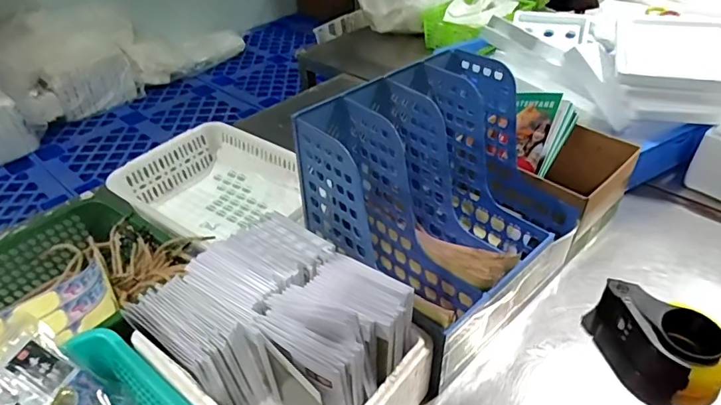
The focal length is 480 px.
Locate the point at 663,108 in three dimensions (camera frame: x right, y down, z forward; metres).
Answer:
(0.570, -0.177, 0.908)

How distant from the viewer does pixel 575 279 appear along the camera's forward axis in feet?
2.56

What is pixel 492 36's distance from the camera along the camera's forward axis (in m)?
1.10

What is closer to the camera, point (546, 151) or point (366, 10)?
point (546, 151)

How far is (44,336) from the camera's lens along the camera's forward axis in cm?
55.0

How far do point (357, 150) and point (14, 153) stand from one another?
2100 millimetres

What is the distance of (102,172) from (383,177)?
1.81 metres

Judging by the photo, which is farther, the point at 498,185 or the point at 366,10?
the point at 366,10

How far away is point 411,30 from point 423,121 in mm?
947

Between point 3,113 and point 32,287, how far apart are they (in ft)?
5.42

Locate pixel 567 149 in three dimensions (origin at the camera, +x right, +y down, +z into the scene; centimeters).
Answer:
(35.8, -9.1, 83.5)

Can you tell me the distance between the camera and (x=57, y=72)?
2.25m

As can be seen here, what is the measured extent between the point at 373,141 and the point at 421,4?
952mm

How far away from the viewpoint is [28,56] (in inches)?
84.04

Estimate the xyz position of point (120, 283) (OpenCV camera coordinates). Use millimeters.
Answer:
(-357, 121, 717)

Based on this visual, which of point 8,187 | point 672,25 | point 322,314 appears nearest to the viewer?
point 322,314

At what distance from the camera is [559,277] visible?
78.4 centimetres

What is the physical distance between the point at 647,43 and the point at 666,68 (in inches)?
4.79

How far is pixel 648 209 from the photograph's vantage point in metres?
0.89

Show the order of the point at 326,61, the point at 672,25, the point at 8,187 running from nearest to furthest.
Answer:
1. the point at 672,25
2. the point at 326,61
3. the point at 8,187

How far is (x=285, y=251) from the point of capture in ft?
1.96

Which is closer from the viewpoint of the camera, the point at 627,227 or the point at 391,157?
the point at 391,157

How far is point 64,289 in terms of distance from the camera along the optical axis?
75.1cm
